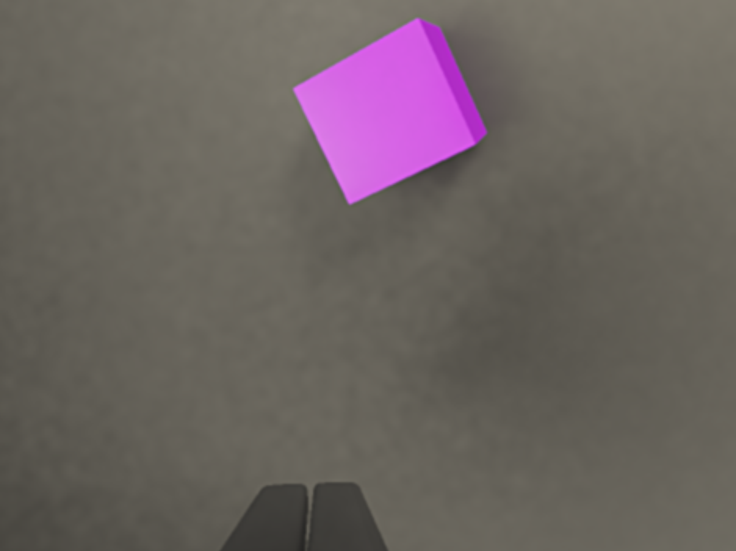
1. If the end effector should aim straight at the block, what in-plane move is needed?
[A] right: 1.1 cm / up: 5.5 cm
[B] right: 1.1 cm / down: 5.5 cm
[A] right: 1.1 cm / up: 5.5 cm
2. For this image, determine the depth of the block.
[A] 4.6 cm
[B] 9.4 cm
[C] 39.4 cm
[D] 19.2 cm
[B] 9.4 cm
